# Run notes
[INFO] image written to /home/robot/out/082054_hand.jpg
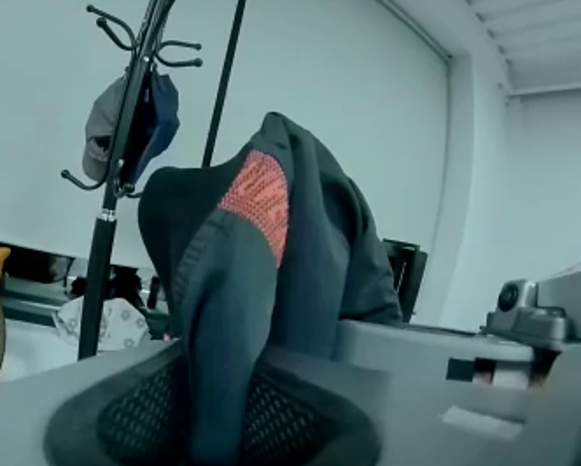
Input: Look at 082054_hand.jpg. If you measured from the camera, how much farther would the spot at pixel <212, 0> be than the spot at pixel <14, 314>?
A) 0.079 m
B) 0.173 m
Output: B
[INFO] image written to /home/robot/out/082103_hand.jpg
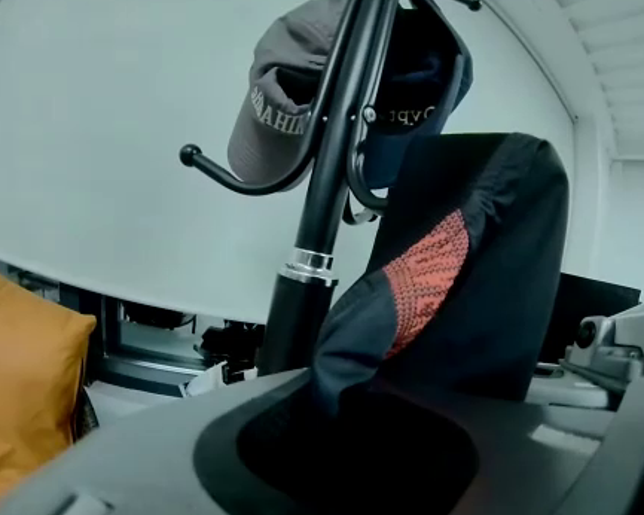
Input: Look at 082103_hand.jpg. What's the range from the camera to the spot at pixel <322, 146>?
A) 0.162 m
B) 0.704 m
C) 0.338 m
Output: A
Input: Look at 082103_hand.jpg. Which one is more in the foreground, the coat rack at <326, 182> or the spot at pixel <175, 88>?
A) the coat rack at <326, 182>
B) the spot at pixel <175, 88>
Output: A
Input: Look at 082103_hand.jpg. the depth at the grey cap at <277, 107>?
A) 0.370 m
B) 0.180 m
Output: B
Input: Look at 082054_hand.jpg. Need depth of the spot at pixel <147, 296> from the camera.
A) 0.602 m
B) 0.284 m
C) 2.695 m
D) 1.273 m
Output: D
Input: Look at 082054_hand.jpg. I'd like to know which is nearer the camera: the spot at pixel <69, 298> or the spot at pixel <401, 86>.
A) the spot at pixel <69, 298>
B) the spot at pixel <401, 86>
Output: A
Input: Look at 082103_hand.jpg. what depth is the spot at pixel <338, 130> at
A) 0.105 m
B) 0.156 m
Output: B
